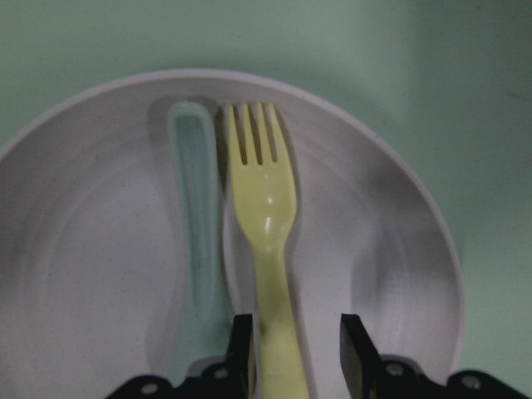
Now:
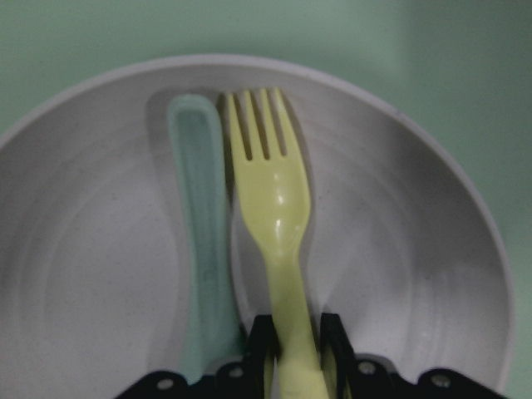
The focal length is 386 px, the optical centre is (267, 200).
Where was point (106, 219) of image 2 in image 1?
[111, 207]
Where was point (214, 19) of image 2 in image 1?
[213, 38]
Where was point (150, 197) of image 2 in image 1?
[150, 189]
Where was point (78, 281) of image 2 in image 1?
[83, 260]
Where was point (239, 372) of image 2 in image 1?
on the gripper
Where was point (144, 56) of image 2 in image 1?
[151, 66]
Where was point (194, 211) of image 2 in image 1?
[187, 203]
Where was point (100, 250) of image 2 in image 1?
[104, 234]
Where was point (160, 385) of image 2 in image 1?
on the gripper
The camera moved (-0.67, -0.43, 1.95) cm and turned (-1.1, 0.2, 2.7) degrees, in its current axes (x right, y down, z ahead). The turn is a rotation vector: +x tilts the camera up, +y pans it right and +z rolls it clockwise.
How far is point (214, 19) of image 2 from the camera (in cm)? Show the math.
Match in image 1: (213, 38)
Lens distortion: small
With the camera's turn undone = (213, 38) rotated by (1.1, -0.2, -2.7) degrees = (203, 32)
Parallax in y = 32 − 19 = 13 px
Pixels from centre = 32 − 200 = -168 px
Depth = (focal length × move down − pixels from centre × move ahead) / parallax = (386 × (-0.43) − (-168) × 1.95) / 13 = (-165.98 − (-327.6)) / 13 = 161.62 / 13 = 12.4 cm
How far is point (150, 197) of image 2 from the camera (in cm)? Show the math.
Match in image 1: (150, 189)
Lens distortion: small
With the camera's turn undone = (150, 189) rotated by (1.1, -0.2, -2.7) degrees = (148, 187)
Parallax in y = 187 − 197 = -10 px
Pixels from centre = 187 − 200 = -13 px
Depth = (focal length × move down − pixels from centre × move ahead) / parallax = (386 × (-0.43) − (-13) × 1.95) / (-10) = (-165.98 − (-25.35)) / (-10) = -140.63 / (-10) = 14.1 cm
